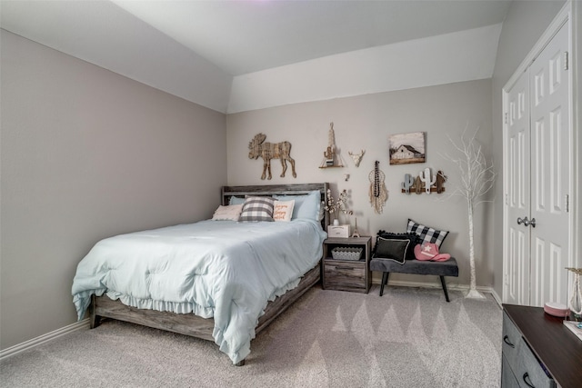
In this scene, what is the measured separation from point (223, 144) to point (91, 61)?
81.5 inches

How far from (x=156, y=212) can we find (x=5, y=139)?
1.47 meters

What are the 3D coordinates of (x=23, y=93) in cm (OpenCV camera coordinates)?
(-202, -76, 228)

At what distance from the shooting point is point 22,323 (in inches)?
88.4

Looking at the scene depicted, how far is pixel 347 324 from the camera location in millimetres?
2553

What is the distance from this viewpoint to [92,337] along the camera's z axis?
2439mm

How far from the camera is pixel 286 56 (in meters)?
3.52

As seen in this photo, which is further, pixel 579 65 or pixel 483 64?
pixel 483 64

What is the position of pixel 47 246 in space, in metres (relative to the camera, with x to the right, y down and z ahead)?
(-1.94, 0.42, 2.41)

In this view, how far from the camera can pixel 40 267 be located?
7.76ft

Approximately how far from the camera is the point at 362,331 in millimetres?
2428

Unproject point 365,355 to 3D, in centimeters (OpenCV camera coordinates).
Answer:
(50, 110, 206)

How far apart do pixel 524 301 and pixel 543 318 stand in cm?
141

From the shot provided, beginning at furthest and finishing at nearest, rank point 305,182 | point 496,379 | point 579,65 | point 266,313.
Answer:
point 305,182
point 266,313
point 496,379
point 579,65

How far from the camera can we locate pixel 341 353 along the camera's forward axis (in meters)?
2.09

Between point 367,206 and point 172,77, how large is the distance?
110 inches

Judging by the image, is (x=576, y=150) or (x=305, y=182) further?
(x=305, y=182)

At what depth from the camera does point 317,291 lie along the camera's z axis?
137 inches

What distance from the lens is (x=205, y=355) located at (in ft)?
6.95

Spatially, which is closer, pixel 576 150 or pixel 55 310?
pixel 576 150

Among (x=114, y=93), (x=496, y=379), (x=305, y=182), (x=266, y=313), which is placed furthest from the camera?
(x=305, y=182)

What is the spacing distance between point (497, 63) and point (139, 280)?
3.87 meters

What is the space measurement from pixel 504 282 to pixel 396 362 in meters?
1.59
